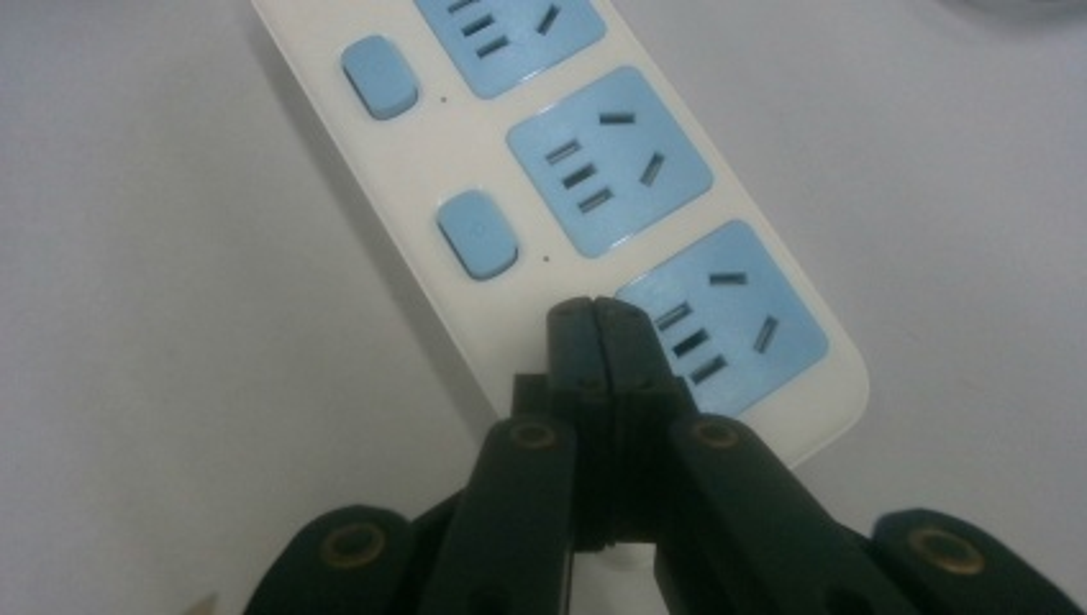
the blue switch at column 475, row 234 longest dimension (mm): 19
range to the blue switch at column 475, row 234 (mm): 114
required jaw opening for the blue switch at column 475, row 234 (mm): 13
